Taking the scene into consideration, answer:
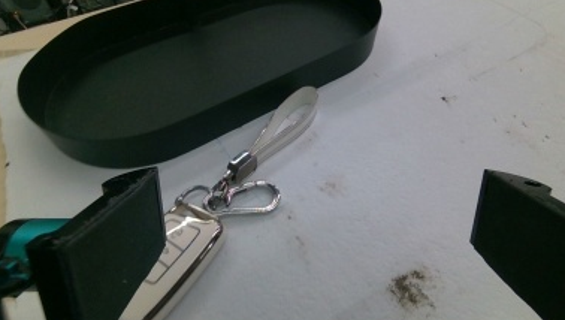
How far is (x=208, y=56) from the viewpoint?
28.7 centimetres

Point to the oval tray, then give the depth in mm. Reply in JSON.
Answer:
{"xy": [192, 74], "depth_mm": 272}

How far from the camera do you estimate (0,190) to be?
21.7 centimetres

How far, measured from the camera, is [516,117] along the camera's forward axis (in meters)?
0.243

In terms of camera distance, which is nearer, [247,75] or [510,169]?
[510,169]

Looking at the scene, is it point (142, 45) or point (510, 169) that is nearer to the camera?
point (510, 169)

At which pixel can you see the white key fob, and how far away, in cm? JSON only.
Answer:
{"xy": [169, 272], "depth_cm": 15.9}

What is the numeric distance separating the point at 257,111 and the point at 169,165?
72mm

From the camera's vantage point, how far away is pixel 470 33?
0.311 metres

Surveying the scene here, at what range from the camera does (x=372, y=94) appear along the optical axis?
10.20 inches

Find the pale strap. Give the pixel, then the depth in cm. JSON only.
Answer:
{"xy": [283, 130], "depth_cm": 21.8}

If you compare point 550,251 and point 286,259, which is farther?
point 286,259

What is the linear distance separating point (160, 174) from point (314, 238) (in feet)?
0.356

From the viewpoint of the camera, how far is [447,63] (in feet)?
0.929

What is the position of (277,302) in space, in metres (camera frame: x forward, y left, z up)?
(0.165, 0.003, -0.073)

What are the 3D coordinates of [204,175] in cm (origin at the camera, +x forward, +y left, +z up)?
(21.3, 5.1, -1.0)

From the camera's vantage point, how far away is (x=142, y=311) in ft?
0.495

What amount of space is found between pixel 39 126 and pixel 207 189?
0.109 meters

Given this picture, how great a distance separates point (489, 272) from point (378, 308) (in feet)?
0.215

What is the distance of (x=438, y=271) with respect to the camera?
17.4 centimetres
